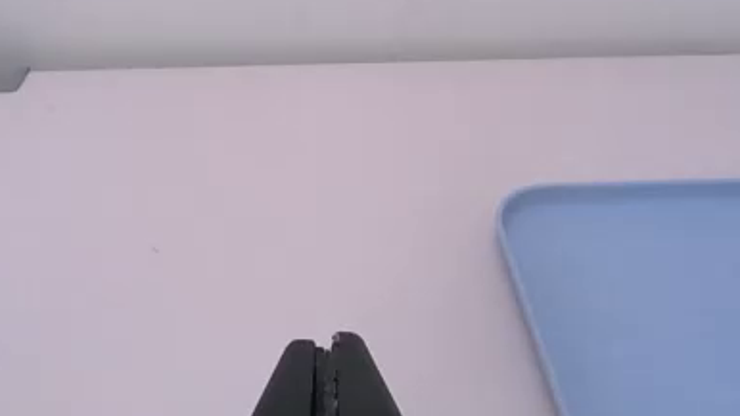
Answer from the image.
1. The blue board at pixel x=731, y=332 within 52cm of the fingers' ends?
Yes
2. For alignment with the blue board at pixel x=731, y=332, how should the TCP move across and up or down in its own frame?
18.9cm to the right and 17.3cm down
